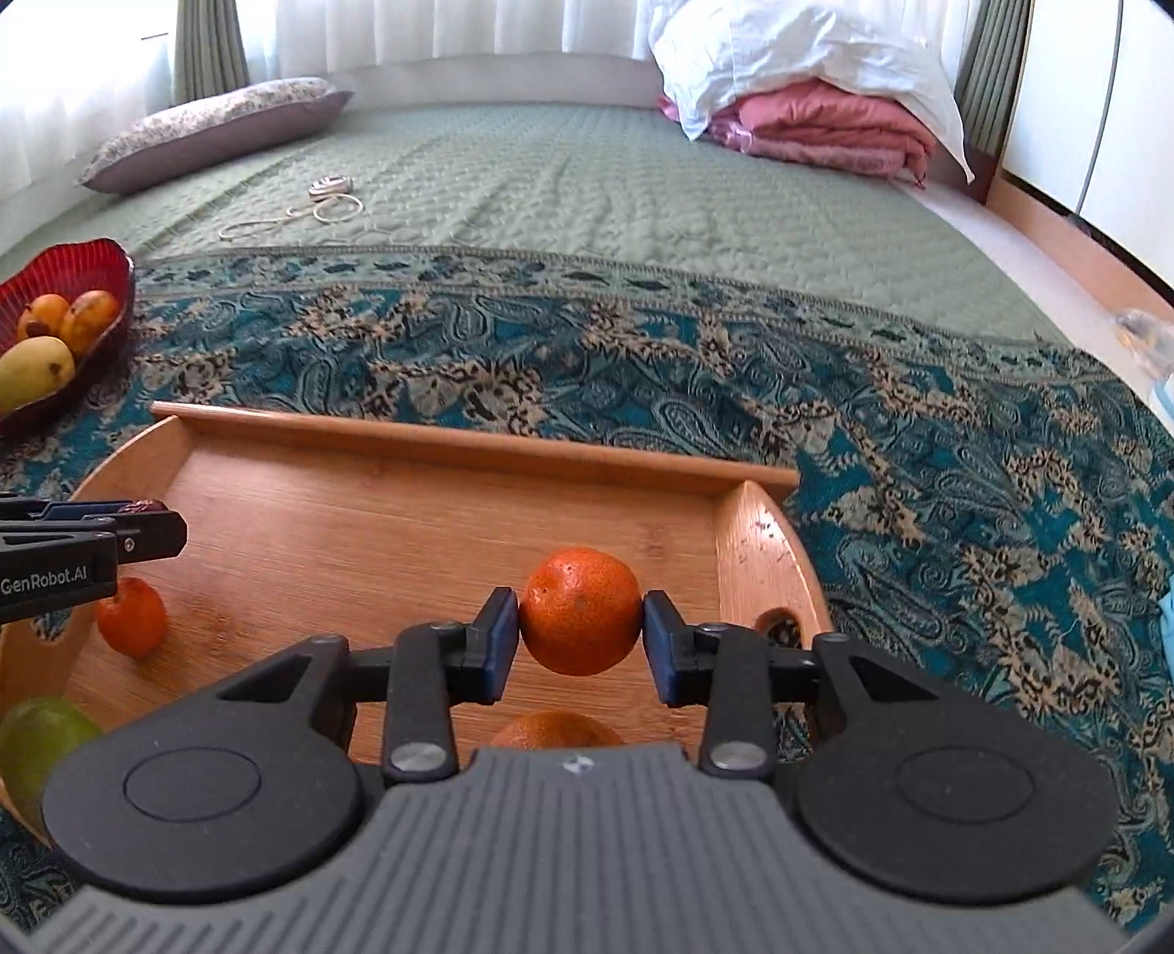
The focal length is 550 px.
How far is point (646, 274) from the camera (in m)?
0.46
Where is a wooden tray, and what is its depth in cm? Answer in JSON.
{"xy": [365, 531], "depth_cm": 24.1}
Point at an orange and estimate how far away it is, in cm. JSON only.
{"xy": [580, 617], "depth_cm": 12.9}
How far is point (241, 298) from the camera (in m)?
0.41
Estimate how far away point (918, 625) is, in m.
0.23
